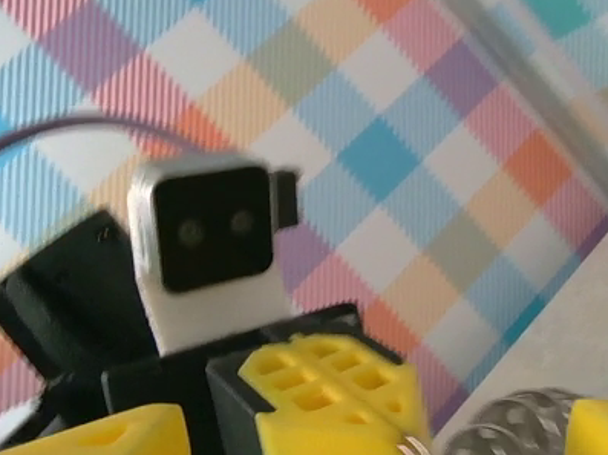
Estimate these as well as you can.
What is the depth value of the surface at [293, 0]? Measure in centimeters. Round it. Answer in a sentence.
The distance between the lens and the surface at [293, 0] is 80 centimeters.
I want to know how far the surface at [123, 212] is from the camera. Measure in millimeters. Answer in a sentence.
In camera coordinates, the surface at [123, 212] has a depth of 760 millimeters.
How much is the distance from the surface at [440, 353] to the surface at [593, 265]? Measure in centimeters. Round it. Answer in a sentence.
In the real scene, the surface at [440, 353] and the surface at [593, 265] are separated by 24 centimeters, point to point.
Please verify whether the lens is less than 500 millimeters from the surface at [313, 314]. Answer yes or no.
Yes.
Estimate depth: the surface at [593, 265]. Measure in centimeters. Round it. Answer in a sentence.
Seen from the camera, the surface at [593, 265] lies at a depth of 77 centimeters.
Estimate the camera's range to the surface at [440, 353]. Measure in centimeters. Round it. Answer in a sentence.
The depth of the surface at [440, 353] is 83 centimeters.
